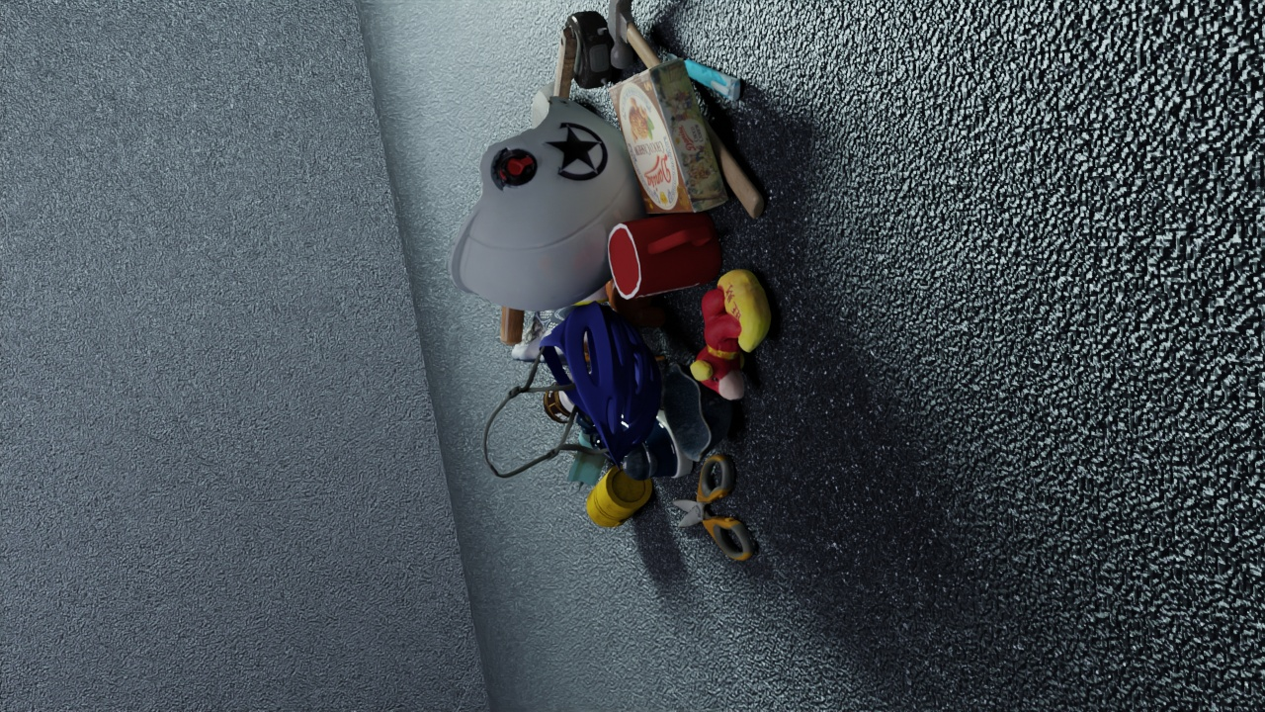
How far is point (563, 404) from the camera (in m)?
1.42
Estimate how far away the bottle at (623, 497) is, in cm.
136.1
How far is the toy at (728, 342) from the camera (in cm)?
93.1
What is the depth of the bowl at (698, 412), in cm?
102.6
